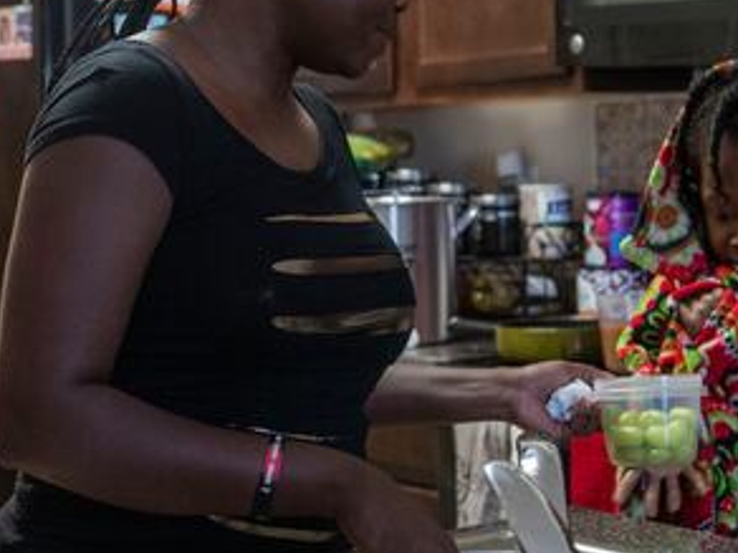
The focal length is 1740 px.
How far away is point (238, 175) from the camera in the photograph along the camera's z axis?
1.27 metres

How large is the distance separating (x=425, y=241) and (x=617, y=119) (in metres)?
0.49

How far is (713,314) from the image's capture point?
1.97 meters

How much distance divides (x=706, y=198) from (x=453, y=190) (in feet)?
5.44

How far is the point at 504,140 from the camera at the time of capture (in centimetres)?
378

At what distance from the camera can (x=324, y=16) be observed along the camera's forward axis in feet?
4.35

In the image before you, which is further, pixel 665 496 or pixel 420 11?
pixel 420 11

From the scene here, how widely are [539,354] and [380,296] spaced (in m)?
1.64

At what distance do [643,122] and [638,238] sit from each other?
1.47 meters

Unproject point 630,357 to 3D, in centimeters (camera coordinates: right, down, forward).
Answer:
(31, 10, 204)

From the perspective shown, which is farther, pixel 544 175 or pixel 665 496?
pixel 544 175

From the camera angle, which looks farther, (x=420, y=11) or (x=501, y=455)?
(x=420, y=11)

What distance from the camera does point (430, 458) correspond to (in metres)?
3.07

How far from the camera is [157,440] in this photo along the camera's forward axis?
3.60 ft

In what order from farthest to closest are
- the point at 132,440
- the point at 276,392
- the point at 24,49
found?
the point at 24,49 → the point at 276,392 → the point at 132,440

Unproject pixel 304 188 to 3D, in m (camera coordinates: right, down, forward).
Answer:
(-0.05, -0.07, 1.33)

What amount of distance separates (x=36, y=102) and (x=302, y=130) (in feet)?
7.07

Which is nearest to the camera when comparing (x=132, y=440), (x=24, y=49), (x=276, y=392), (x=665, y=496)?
(x=132, y=440)

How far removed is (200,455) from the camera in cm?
110

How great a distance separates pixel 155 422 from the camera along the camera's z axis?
43.5 inches

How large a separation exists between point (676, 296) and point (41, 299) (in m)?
1.05

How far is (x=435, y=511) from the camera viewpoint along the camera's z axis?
3.04 meters

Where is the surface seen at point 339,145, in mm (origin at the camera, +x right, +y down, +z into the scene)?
(-24, -109, 1436)
